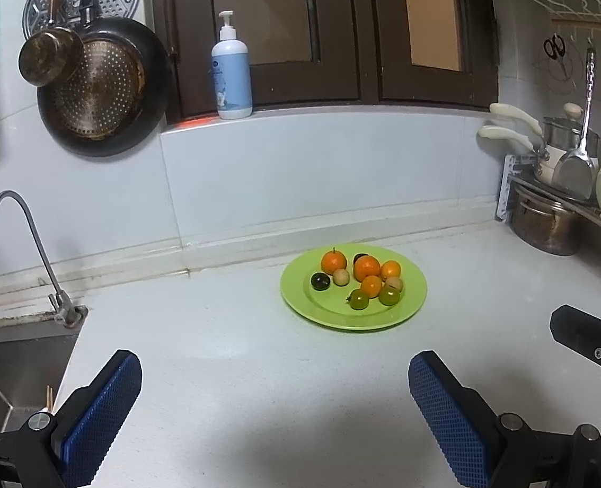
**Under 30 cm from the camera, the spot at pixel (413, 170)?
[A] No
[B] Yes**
A

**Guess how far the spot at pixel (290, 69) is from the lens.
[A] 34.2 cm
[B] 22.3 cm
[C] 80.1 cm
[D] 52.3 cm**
D

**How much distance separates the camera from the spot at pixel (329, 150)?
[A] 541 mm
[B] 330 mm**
A

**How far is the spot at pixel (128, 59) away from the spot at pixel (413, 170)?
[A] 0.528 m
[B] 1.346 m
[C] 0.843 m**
A

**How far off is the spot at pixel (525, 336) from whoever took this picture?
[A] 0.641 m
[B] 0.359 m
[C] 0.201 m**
B

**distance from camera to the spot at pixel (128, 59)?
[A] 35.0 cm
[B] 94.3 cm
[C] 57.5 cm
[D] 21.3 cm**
A

